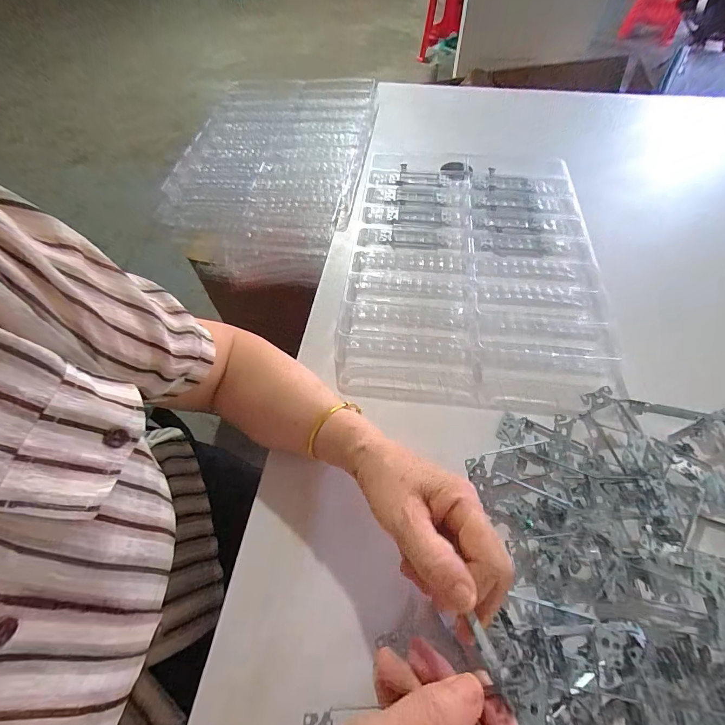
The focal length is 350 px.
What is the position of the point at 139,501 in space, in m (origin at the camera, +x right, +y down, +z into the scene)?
(-0.148, 0.092, 0.240)

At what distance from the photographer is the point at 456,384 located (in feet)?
1.37

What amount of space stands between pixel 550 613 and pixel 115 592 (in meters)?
0.32

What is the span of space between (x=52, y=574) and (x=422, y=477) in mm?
222

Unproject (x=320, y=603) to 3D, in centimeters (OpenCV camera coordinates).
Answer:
(-3.7, 21.3, 31.7)

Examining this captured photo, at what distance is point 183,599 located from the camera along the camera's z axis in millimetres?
344

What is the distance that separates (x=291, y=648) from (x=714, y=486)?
16.62 inches

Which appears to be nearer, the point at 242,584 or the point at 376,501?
the point at 376,501

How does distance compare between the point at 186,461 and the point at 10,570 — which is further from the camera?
the point at 186,461

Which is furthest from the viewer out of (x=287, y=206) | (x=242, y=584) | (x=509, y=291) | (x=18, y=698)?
(x=287, y=206)

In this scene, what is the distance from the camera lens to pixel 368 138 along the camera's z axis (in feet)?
2.15

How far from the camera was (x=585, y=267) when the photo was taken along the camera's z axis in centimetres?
47.9

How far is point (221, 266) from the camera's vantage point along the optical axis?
708 millimetres

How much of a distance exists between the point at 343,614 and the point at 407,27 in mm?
2637

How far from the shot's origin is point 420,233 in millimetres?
548

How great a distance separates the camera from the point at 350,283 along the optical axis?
19.44 inches

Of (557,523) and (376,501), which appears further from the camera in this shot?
(557,523)

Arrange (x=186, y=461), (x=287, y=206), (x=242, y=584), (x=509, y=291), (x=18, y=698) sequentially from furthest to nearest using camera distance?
(x=287, y=206) → (x=509, y=291) → (x=186, y=461) → (x=242, y=584) → (x=18, y=698)

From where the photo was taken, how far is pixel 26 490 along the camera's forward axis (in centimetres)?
18.8

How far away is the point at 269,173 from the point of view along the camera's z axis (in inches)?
25.05

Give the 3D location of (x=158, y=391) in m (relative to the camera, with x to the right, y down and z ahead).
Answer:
(-0.173, 0.025, 0.305)

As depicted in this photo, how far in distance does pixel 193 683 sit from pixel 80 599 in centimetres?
17.8

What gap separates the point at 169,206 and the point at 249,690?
2.283 feet
